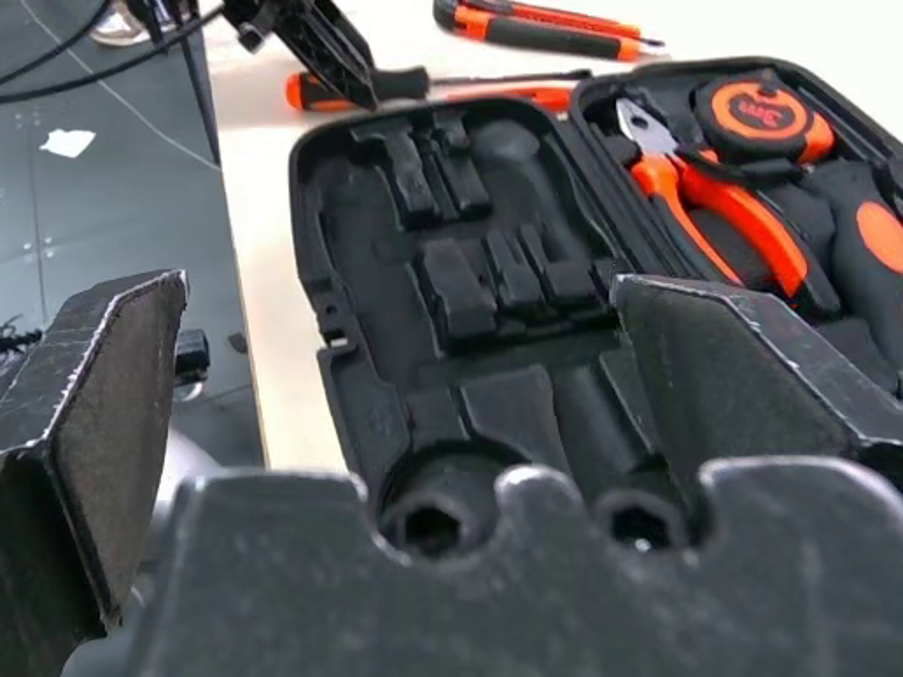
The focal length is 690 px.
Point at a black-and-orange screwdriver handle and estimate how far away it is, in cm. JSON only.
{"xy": [517, 32], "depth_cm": 43.7}
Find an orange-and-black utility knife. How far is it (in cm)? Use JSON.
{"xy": [669, 181], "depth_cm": 31.6}
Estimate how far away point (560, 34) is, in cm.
42.9
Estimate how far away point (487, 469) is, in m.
0.24
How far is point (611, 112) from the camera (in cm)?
36.5
